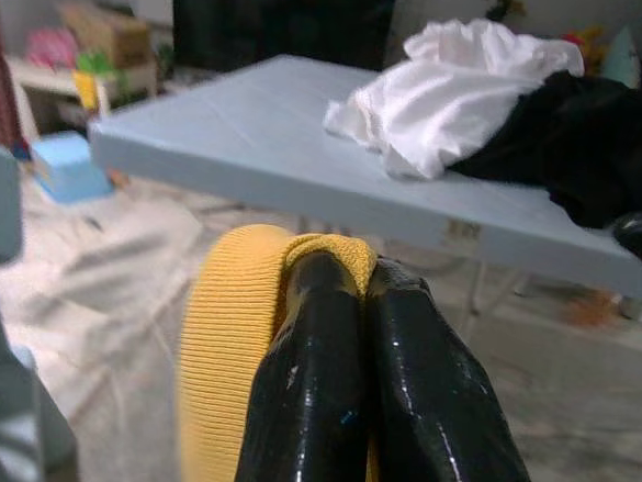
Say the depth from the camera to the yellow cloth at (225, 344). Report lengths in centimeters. 9.6
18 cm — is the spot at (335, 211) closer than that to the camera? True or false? False
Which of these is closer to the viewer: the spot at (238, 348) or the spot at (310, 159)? spot at (238, 348)
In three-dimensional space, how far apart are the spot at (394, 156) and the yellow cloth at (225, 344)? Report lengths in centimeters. 39.4
